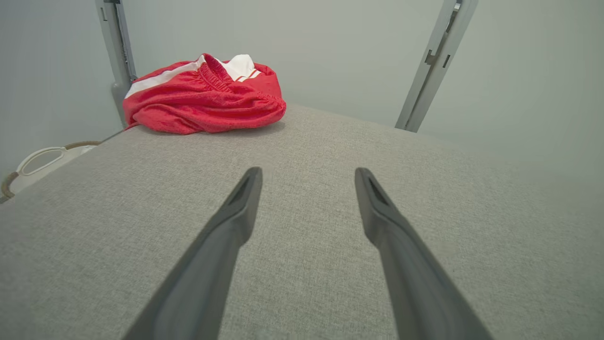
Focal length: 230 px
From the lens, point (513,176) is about 367 mm away.
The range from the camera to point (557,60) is 582 mm.
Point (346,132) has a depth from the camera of 402 mm.
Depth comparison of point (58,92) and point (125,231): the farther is point (58,92).
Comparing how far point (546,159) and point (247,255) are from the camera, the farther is point (546,159).
